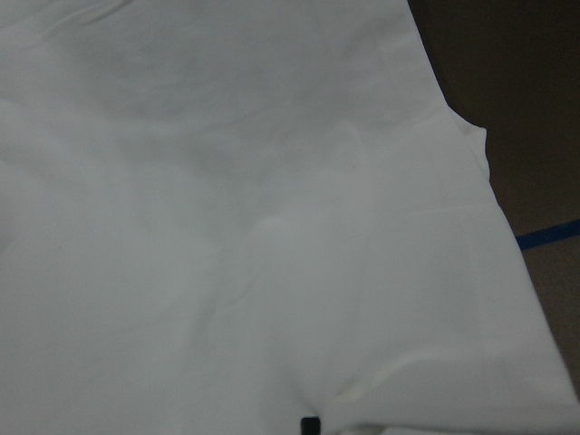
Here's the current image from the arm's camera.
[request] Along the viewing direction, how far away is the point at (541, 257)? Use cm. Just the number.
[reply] 27.1
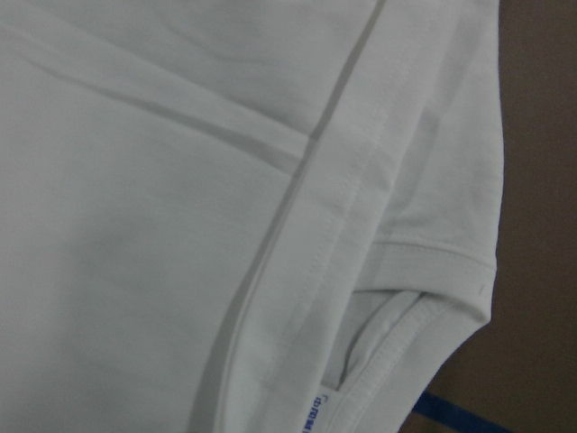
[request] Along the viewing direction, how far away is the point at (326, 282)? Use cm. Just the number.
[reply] 17.5
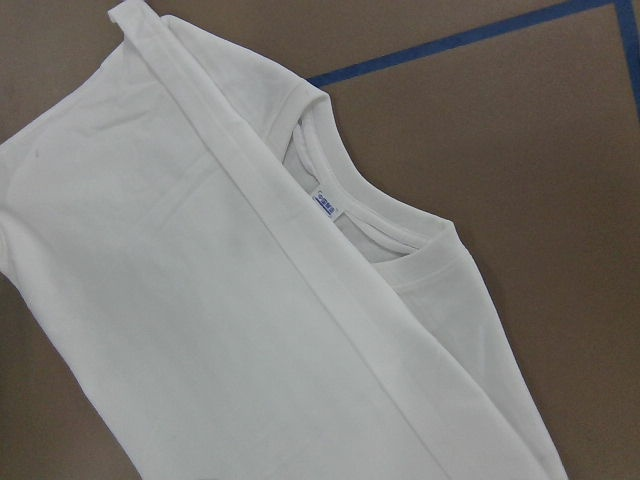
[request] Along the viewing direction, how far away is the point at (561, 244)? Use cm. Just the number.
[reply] 31.6
